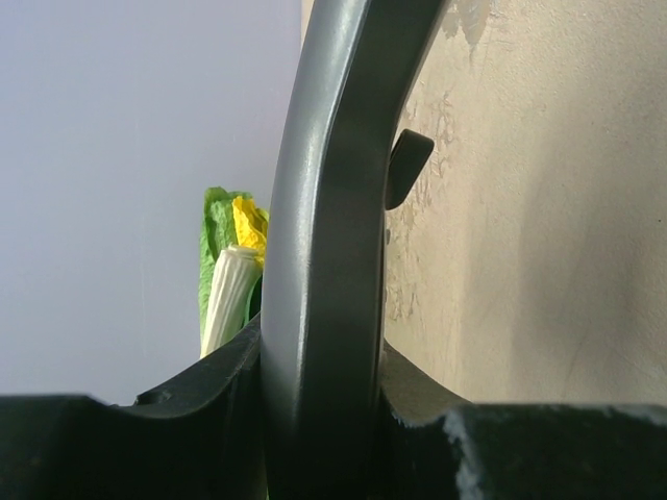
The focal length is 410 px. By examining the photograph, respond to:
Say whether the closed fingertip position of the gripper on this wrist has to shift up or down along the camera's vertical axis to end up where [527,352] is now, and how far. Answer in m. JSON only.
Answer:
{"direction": "down", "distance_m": 0.023}

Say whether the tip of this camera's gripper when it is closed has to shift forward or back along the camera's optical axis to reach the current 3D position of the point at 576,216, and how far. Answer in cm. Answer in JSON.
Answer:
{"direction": "forward", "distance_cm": 1.9}

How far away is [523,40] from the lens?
0.632 ft

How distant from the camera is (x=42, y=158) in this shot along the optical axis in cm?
52.0

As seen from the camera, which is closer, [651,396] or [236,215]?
[651,396]

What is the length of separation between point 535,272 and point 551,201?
3.4 cm

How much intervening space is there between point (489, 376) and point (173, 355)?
512 millimetres

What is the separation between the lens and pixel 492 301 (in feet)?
0.715

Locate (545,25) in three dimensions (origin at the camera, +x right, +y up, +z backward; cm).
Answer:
(9.2, 10.2, -18.0)

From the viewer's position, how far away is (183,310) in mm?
602

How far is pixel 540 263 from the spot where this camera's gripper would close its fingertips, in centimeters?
10.9

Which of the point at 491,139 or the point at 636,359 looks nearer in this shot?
the point at 636,359

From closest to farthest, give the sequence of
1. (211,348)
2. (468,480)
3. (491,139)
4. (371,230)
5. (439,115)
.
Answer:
1. (468,480)
2. (371,230)
3. (491,139)
4. (439,115)
5. (211,348)

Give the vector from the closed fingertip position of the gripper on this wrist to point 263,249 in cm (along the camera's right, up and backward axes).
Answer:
(-7.5, 2.9, -29.2)

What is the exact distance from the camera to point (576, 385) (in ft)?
0.552

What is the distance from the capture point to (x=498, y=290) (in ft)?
0.699

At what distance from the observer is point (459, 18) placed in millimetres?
241

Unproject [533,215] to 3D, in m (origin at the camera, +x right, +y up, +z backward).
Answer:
(0.091, 0.018, -0.190)

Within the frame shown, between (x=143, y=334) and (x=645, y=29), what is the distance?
62.5cm

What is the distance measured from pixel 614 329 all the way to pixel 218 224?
432 mm

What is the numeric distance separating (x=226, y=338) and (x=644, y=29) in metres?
0.387

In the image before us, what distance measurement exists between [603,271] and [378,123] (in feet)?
0.429

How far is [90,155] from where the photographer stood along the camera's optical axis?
0.538m

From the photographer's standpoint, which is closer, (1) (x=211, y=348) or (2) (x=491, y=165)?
(2) (x=491, y=165)

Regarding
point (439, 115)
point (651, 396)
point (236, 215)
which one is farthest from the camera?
point (236, 215)

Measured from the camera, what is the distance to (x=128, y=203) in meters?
0.561

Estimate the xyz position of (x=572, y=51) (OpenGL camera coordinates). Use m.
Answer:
(0.097, 0.084, -0.168)
